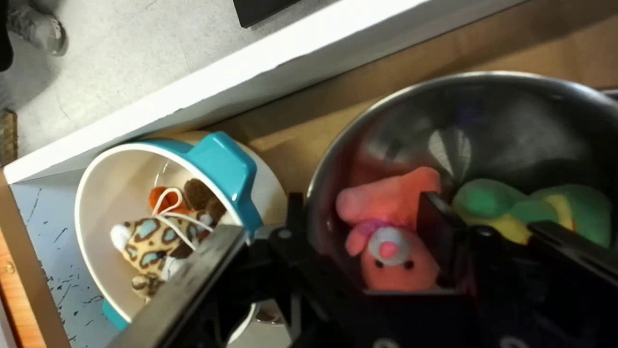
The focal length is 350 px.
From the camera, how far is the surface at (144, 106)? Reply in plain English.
Looking through the camera, the surface at (144, 106) is about 0.164 meters away.

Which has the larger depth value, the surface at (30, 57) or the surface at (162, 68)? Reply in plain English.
Comparing the surface at (30, 57) with the surface at (162, 68), the object at greater depth is the surface at (30, 57).

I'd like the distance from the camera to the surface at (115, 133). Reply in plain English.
The camera is separated from the surface at (115, 133) by 0.176 meters.

